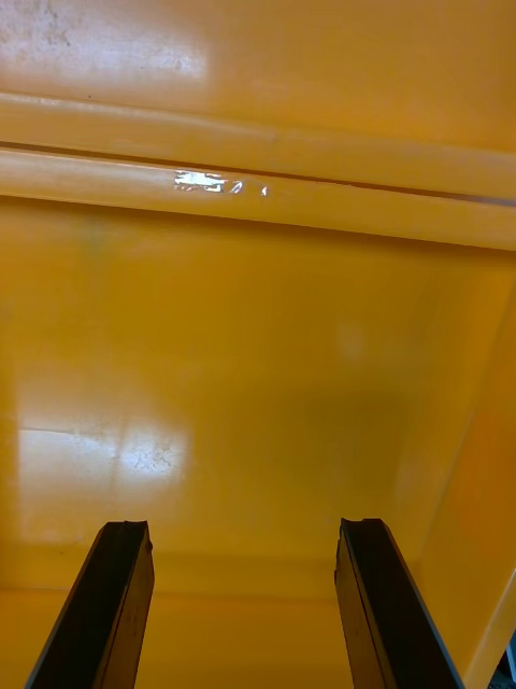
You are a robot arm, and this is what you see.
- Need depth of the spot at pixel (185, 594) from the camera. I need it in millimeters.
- approx. 299 millimetres
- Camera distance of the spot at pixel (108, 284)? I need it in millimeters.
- approx. 216 millimetres
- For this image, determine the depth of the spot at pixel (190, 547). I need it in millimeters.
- approx. 283 millimetres
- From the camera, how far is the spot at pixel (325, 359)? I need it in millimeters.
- approx. 236 millimetres
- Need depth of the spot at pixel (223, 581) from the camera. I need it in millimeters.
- approx. 295 millimetres
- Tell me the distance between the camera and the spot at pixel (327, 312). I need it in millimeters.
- approx. 226 millimetres
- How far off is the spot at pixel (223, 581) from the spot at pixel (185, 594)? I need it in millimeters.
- approx. 30 millimetres
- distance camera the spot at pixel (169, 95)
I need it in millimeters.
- approx. 187 millimetres
